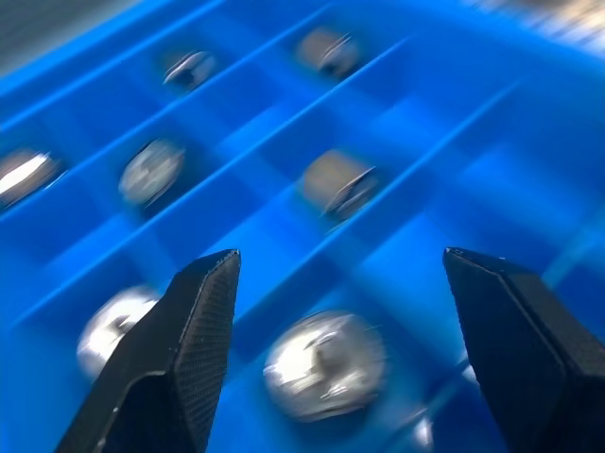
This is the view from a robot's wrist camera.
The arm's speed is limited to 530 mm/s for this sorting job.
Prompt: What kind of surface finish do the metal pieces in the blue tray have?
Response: They have a shiny, silvery finish with bright reflections.

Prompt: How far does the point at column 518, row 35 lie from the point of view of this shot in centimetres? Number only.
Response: 13.7

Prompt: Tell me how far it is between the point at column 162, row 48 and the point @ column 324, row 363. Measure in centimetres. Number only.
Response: 19.5

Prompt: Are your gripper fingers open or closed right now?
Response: They are open, with a wide gap between them.

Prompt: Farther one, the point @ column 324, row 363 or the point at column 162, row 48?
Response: point at column 162, row 48

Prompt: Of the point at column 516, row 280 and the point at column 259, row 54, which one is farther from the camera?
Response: point at column 259, row 54

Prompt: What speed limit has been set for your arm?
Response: The arm's speed limit is 530 mm/s.

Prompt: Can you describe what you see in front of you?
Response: I see a bright blue tray split into compartments by thin dividers, with several shiny, rounded metal pieces sitting in them. My two dark gripper fingers reach in from the bottom of the view, and much of the scene is blurry.

